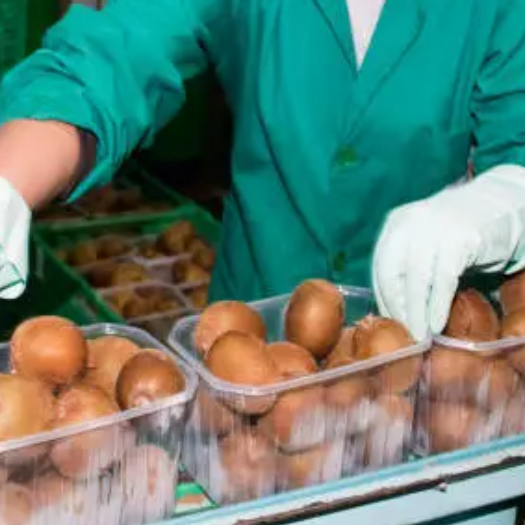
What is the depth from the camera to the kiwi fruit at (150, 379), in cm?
108.5
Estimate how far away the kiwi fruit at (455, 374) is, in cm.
118.8
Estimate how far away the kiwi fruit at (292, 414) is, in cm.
110.2
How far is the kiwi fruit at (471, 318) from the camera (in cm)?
130.1
